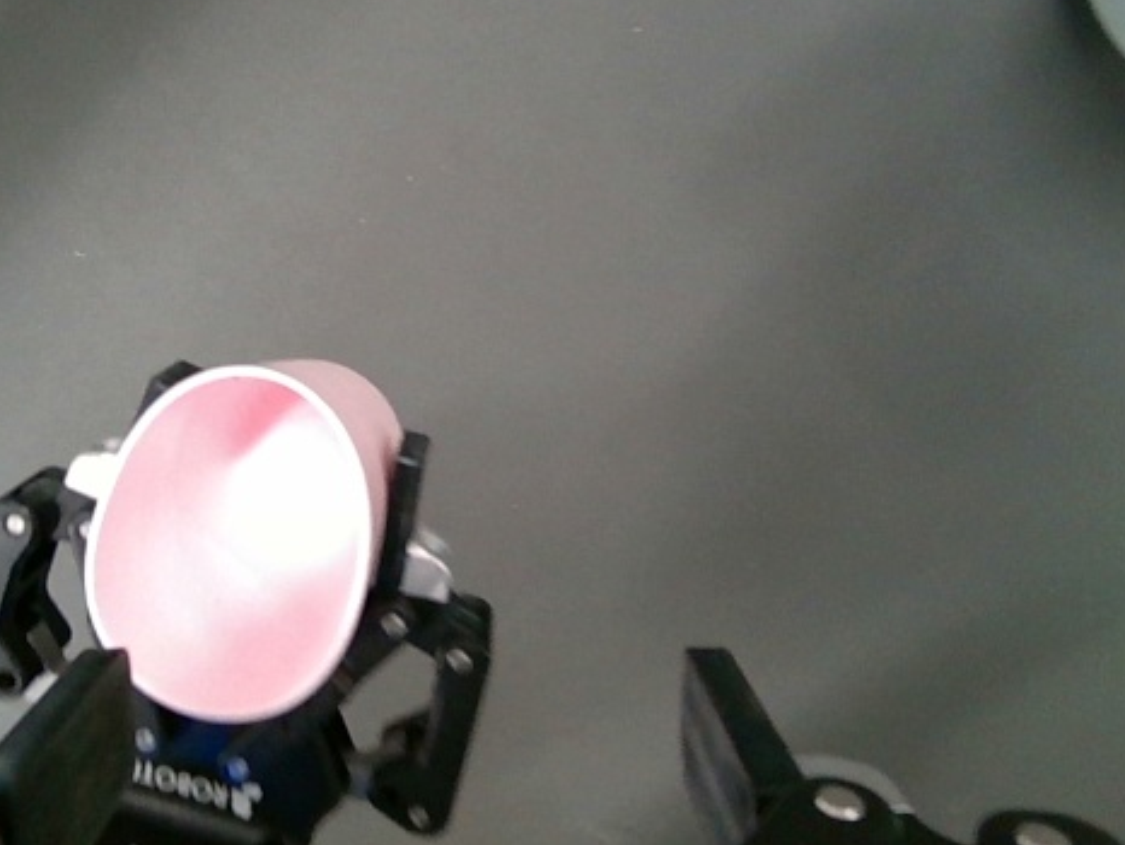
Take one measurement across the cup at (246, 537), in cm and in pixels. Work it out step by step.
Actual size ≈ 8.4 cm
Edges: (224, 367), (271, 716)
Size in pixels = √((271 - 224)² + (716 - 367)²) = 352 px
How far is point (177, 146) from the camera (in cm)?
61.2
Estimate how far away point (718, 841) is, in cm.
12.8
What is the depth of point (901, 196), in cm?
54.5
